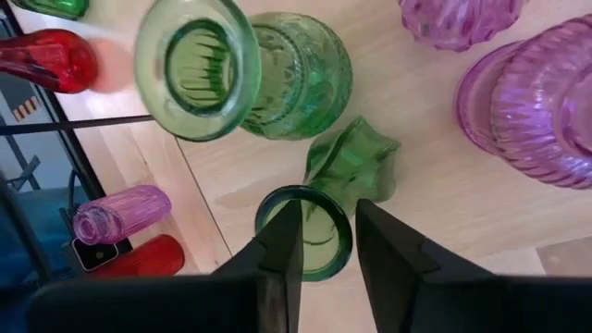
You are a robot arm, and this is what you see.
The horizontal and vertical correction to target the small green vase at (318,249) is 0.2 cm to the left and 1.2 cm down.
